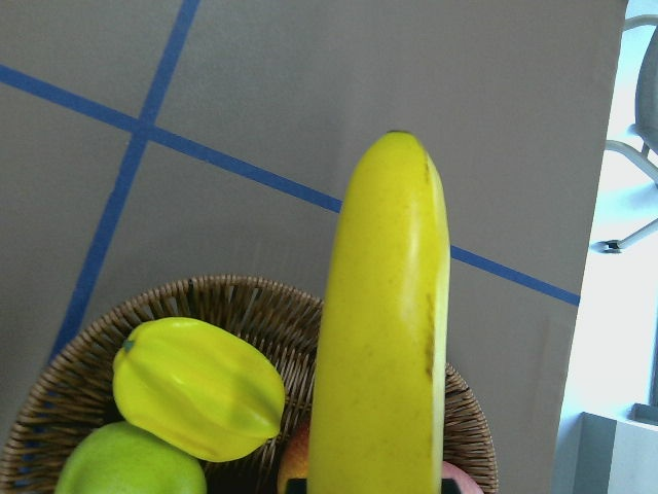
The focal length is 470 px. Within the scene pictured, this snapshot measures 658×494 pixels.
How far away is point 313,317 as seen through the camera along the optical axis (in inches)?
12.52

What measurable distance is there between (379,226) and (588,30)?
47.5 cm

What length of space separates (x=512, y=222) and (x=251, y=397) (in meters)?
0.285

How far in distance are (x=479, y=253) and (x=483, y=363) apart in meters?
0.094

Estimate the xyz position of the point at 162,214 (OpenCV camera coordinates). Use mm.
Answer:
(-111, -21, 318)

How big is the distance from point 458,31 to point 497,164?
12.3cm

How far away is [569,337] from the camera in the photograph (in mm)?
443

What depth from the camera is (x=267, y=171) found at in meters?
0.347

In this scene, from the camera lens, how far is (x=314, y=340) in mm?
330

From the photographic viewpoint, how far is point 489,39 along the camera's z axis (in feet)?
1.427

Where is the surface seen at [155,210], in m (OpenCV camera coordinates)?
(-0.116, -0.023, 0.316)

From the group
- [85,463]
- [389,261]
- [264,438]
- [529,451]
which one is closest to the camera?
[389,261]

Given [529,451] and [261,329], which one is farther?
[529,451]

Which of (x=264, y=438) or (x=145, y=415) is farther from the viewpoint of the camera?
(x=264, y=438)

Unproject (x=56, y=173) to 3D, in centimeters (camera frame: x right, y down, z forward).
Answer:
(-17.1, -4.5, 29.6)

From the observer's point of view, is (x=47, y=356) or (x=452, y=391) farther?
(x=452, y=391)

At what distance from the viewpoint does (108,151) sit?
30.8 centimetres

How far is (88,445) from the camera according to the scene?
0.816 ft

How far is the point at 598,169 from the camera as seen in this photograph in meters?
0.476

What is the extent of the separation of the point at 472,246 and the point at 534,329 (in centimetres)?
9.9

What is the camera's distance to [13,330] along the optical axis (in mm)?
282

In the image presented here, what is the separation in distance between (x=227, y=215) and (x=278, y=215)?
1.44 inches

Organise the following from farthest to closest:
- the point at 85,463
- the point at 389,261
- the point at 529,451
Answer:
the point at 529,451 > the point at 85,463 > the point at 389,261
